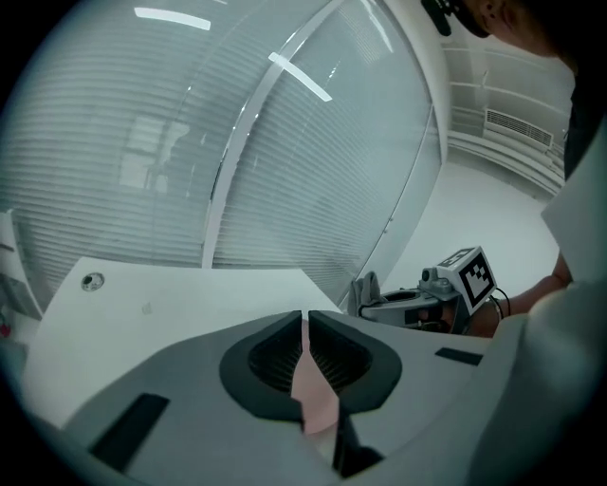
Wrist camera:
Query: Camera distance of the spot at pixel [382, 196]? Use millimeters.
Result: approximately 801 mm
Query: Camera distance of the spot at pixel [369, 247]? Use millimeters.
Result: approximately 1009 mm
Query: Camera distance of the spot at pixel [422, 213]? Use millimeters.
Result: approximately 1581 mm
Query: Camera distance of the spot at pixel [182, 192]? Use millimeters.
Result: approximately 280 mm
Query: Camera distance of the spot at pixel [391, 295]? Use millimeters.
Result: approximately 203 mm
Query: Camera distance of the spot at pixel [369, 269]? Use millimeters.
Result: approximately 1212 mm
